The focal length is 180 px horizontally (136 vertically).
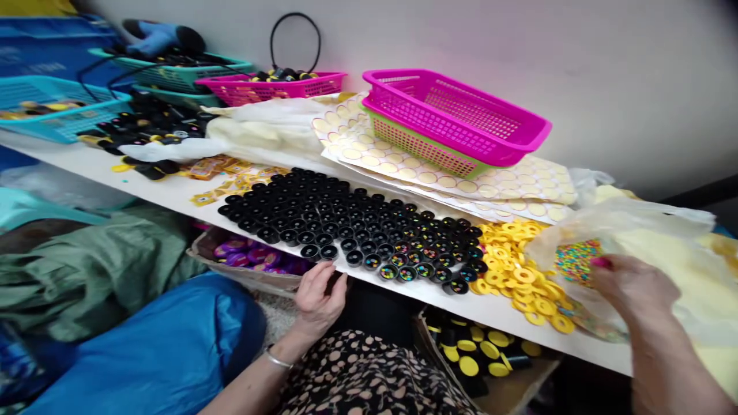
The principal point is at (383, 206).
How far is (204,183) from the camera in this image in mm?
439

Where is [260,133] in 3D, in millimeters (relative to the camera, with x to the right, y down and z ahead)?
(-300, -236, 449)

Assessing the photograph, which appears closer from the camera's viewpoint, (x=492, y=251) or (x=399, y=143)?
(x=492, y=251)

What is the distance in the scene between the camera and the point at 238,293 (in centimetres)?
55.2

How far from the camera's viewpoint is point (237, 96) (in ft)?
1.576

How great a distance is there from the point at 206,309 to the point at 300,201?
452 mm

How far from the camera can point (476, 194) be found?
0.386 m

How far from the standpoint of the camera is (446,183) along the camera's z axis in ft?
1.293

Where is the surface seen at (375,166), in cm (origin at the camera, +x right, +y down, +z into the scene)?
(-1.5, -11.2, 39.1)

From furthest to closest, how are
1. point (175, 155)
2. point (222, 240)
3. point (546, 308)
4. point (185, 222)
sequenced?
point (185, 222)
point (222, 240)
point (175, 155)
point (546, 308)

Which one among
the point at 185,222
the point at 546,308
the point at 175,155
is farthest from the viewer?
the point at 185,222

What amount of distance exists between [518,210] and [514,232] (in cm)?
7.0

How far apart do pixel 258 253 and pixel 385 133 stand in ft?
1.666

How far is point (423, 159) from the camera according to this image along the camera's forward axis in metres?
0.414

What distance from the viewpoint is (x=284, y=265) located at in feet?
1.528

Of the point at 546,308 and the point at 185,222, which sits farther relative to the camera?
the point at 185,222

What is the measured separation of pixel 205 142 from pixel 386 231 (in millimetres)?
492

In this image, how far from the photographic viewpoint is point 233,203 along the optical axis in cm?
36.5

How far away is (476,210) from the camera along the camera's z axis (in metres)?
0.397

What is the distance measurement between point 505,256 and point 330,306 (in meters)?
0.332

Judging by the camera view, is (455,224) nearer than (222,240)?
Yes

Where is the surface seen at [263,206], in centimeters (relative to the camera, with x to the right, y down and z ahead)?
(-24.0, 0.2, 37.0)

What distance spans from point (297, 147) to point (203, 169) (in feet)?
0.770
